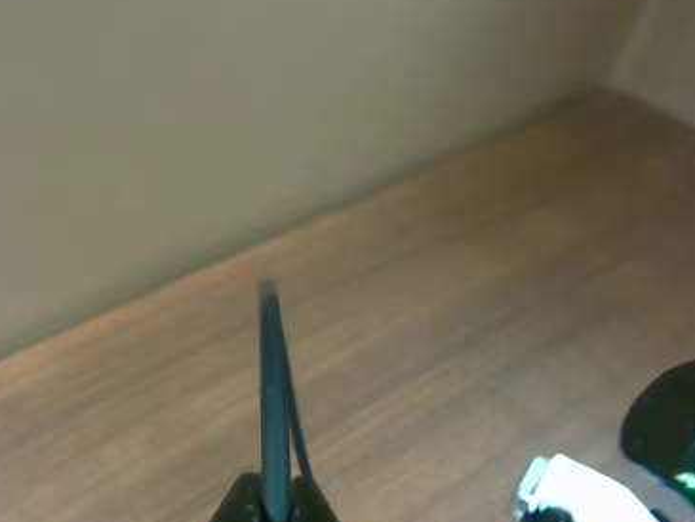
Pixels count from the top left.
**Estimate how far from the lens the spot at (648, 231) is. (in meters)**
about 0.763 meters

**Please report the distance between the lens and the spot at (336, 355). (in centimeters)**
about 58.9 centimeters

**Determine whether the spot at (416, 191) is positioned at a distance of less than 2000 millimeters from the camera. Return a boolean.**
true

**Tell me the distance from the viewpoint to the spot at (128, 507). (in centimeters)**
about 46.3 centimeters

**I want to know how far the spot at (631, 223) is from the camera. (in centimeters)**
about 77.2 centimeters

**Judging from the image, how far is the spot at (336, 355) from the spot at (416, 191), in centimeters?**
about 27.5 centimeters

